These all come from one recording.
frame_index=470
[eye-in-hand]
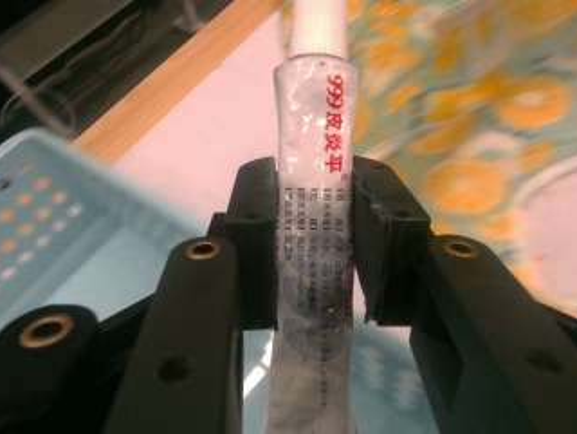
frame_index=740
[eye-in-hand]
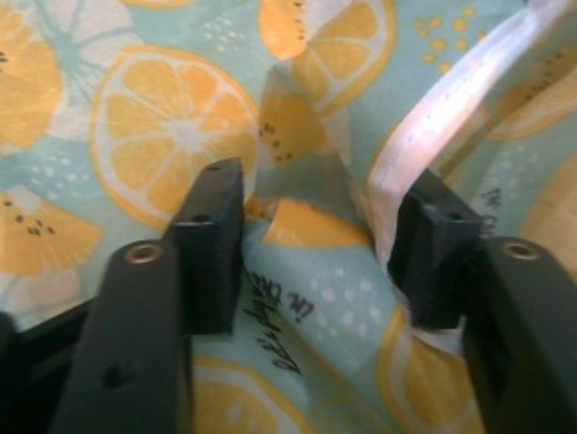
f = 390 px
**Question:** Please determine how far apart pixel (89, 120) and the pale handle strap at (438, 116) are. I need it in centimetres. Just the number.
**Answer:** 11.0

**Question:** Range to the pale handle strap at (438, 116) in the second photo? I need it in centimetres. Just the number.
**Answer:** 8.4

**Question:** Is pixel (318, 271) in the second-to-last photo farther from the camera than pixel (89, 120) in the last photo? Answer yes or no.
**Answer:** no

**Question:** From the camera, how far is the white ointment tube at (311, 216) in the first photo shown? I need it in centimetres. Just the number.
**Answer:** 9.9

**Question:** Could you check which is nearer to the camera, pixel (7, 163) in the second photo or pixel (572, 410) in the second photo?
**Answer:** pixel (572, 410) in the second photo

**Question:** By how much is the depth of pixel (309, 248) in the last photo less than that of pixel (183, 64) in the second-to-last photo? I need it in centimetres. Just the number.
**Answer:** 34.0

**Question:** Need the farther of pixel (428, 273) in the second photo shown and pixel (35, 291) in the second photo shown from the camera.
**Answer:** pixel (35, 291) in the second photo shown

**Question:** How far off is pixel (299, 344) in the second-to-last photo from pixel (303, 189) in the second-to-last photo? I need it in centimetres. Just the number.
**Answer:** 3.9

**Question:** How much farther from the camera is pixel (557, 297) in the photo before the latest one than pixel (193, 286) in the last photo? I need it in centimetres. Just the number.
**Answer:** 11.7

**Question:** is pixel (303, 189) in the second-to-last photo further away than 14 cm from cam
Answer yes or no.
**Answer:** no

